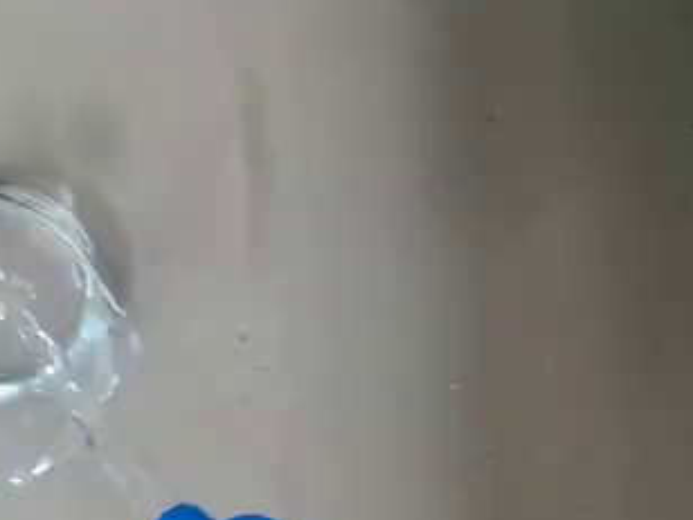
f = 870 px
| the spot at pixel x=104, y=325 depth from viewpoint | 0.38m |
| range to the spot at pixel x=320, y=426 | 0.41m |
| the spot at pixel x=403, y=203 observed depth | 0.41m |
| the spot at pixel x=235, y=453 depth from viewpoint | 0.40m |
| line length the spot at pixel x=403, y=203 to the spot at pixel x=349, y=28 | 0.08m |
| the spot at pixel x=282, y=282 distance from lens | 0.40m |
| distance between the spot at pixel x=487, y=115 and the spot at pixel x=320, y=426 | 0.17m |
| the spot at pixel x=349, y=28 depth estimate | 0.39m |
